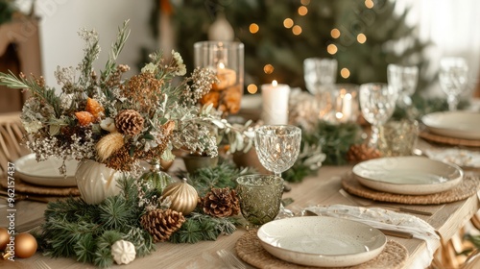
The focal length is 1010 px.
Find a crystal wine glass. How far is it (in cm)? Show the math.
Position in the image: (278, 150)
Edges: (276, 125), (285, 215)
Apparent size = √((285 − 276)² + (215 − 125)²) = 90 px
Actual size ≈ 16.9 cm
Distance = focal length × actual size / apparent size = 1010 × 16.9 / 90 = 189.7 cm
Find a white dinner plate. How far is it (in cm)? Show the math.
Position in the image: (408, 175)
Edges: (352, 172), (463, 176)
Apparent size = √((463 − 352)² + (176 − 172)²) = 111 px
Actual size ≈ 23.1 cm
Distance = focal length × actual size / apparent size = 1010 × 23.1 / 111 = 210.2 cm
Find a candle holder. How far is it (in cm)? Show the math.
Position in the image: (225, 73)
Edges: (216, 41), (230, 113)
Apparent size = √((230 − 216)² + (113 − 41)²) = 73 px
Actual size ≈ 17.0 cm
Distance = focal length × actual size / apparent size = 1010 × 17.0 / 73 = 235.2 cm
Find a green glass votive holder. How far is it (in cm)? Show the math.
Position in the image: (259, 197)
Edges: (258, 225), (260, 174)
Apparent size = √((260 − 258)² + (225 − 174)²) = 51 px
Actual size ≈ 9.1 cm
Distance = focal length × actual size / apparent size = 1010 × 9.1 / 51 = 180.2 cm
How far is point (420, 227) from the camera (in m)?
1.79
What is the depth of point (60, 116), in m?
1.78
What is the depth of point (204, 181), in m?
2.00
